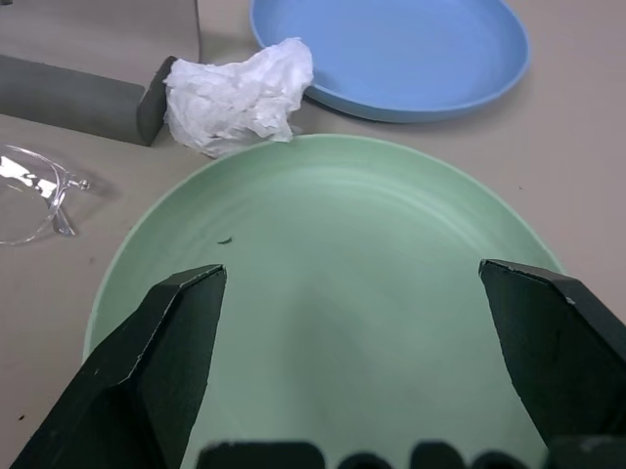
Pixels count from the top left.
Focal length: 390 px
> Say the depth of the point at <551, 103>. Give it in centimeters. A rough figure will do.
25
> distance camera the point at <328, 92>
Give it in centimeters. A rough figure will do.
21
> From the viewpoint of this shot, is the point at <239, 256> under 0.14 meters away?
No
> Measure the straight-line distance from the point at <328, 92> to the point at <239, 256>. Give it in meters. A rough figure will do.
0.11
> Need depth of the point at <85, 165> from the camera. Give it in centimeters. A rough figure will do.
19
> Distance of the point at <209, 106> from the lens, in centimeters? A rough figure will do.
19
